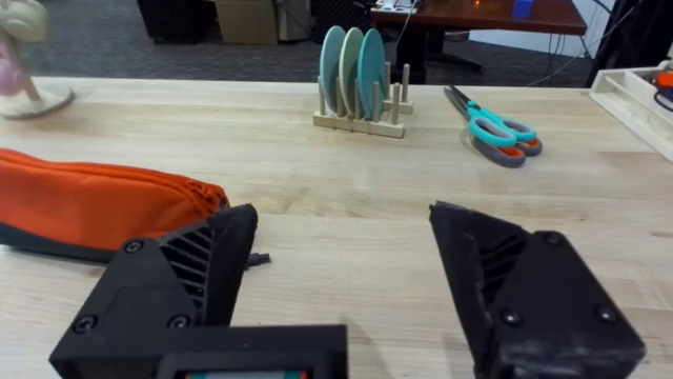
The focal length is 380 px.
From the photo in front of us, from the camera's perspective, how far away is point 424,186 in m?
0.438

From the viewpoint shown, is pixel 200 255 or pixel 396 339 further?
pixel 396 339

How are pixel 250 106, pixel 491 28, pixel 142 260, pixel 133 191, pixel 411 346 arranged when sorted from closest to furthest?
pixel 142 260 → pixel 411 346 → pixel 133 191 → pixel 250 106 → pixel 491 28

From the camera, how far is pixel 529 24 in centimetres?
118.3

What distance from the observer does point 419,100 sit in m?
0.595

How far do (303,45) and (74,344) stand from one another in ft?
10.811

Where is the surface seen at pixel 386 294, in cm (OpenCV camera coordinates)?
(3.9, 9.5, 33.0)

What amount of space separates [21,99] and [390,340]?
2.150 feet

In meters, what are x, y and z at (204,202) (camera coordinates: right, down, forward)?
(-0.118, 0.016, 0.332)

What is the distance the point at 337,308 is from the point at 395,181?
0.177 metres

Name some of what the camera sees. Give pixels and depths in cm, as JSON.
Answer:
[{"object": "bag", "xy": [100, 200], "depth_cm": 32.0}]

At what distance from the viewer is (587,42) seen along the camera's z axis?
105.31 inches

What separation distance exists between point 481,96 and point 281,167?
0.345m

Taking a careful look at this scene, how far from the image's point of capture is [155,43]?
325.7 centimetres

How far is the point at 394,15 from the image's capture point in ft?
4.170

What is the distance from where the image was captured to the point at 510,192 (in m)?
0.430

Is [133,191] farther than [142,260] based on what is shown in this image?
Yes

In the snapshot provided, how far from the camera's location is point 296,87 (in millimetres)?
632
